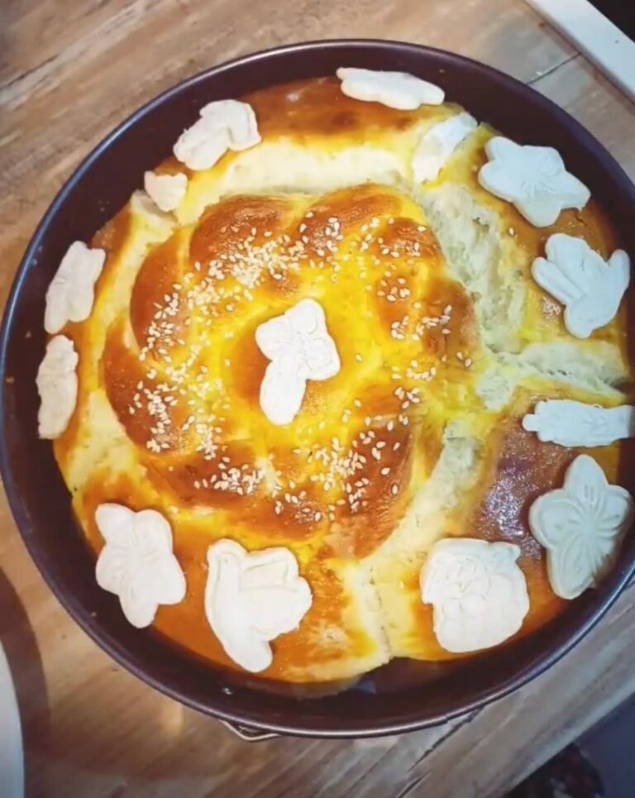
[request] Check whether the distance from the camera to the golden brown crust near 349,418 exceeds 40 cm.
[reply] Yes.
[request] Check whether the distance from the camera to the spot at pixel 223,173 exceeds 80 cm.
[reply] No.
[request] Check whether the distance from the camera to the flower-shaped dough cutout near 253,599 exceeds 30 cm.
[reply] Yes.
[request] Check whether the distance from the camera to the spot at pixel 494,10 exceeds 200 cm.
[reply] No.
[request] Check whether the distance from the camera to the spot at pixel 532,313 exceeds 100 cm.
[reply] No.
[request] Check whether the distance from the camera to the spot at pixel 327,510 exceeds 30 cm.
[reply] Yes.
